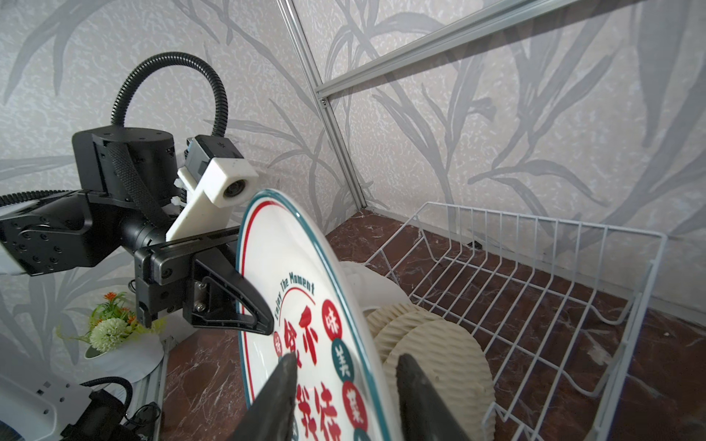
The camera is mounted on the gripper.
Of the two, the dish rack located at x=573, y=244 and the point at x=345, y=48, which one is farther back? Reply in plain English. When the dish rack located at x=573, y=244 and the point at x=345, y=48 are compared by camera distance, the farther is the point at x=345, y=48.
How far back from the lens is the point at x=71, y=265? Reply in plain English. The distance from the camera to the point at x=71, y=265 is 22.7 centimeters.
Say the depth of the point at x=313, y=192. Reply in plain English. From the lens, the point at x=313, y=192 is about 87.2 centimeters away.
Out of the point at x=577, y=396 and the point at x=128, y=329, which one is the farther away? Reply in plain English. Measured from the camera, the farther of the point at x=577, y=396 and the point at x=128, y=329 is the point at x=128, y=329.
